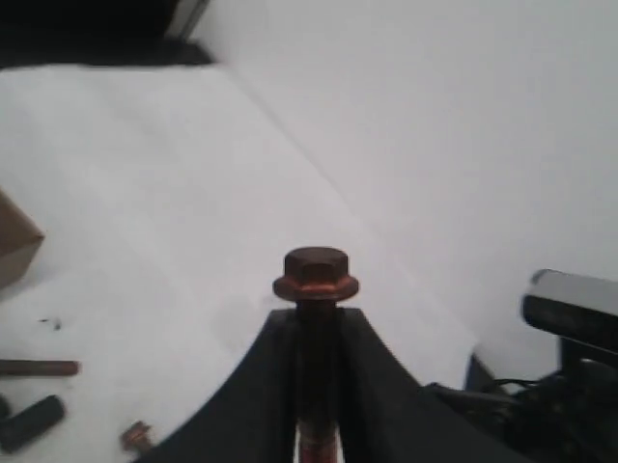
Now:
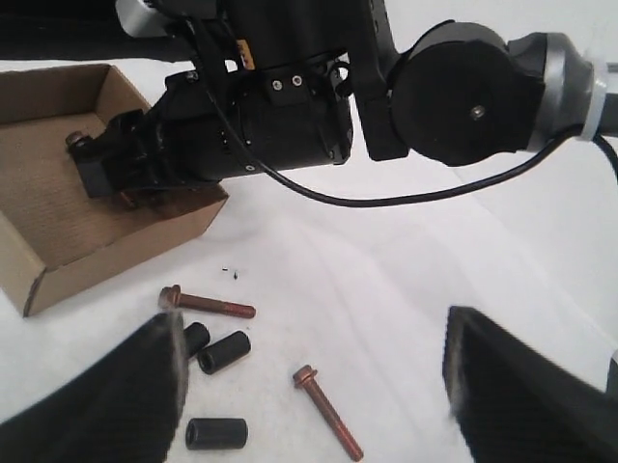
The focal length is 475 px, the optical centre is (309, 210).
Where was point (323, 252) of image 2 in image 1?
[174, 284]
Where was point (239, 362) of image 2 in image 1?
[51, 431]
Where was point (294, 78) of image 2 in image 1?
moved
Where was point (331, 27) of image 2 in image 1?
moved
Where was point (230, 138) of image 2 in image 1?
moved
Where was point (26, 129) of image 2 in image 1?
out of view
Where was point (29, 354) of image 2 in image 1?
out of view
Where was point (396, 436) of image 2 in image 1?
out of view
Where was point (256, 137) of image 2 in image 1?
moved
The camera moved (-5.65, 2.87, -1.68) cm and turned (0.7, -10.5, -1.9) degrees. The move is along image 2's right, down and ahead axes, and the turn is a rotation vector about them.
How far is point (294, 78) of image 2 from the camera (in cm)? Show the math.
In image 1: it moved, so can't triangulate
Depth ≈ 24.0 cm
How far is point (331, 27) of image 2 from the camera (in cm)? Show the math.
In image 1: it moved, so can't triangulate
Depth ≈ 22.5 cm
